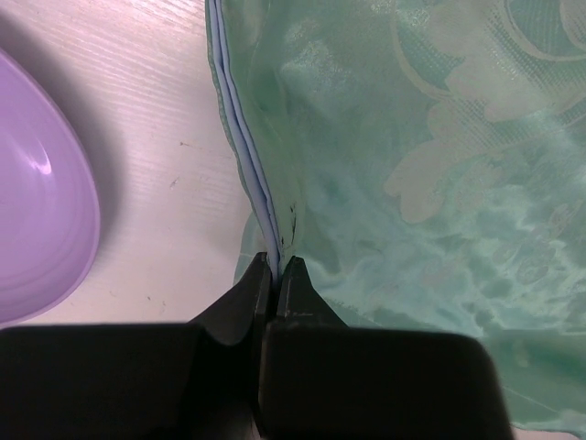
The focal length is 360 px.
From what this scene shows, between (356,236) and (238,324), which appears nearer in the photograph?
(238,324)

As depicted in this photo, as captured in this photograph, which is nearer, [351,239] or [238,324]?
[238,324]

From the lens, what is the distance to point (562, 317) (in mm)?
321

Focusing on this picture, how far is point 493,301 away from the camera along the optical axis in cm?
30.2

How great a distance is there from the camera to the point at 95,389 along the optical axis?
0.031 metres

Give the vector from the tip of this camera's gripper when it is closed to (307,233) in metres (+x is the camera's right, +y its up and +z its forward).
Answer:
(0.016, 0.010, 0.092)

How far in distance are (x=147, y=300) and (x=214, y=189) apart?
0.105 meters

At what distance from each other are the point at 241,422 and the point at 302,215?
167 mm

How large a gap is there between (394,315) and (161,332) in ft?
0.959

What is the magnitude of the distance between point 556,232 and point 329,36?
0.721 feet

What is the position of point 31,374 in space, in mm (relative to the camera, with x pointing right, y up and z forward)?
(-23, -13, 32)

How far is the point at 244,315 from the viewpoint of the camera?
3.35 inches

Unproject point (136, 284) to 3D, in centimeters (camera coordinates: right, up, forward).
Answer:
(-11.1, -4.3, 25.4)

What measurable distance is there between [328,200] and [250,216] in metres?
0.052

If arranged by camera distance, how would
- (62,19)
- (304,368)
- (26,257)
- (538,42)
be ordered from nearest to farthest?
(304,368) → (62,19) → (538,42) → (26,257)

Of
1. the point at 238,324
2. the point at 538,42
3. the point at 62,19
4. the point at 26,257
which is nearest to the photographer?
the point at 238,324

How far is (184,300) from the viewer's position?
0.877 feet

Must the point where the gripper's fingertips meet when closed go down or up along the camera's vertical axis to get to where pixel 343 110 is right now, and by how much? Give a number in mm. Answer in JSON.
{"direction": "up", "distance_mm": 81}

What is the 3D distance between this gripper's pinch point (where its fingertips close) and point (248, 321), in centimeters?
6.8

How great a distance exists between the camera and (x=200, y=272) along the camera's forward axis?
256mm

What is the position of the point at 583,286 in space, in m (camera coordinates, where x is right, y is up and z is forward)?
(0.242, -0.052, 0.296)

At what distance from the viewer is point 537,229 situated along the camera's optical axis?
10.27 inches

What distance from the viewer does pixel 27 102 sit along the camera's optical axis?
0.174 metres

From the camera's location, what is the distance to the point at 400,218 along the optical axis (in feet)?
0.811

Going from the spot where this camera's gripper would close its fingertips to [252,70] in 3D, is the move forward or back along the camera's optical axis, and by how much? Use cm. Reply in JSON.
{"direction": "forward", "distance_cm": 3.6}

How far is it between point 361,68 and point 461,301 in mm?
210

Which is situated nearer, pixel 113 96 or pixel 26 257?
pixel 113 96
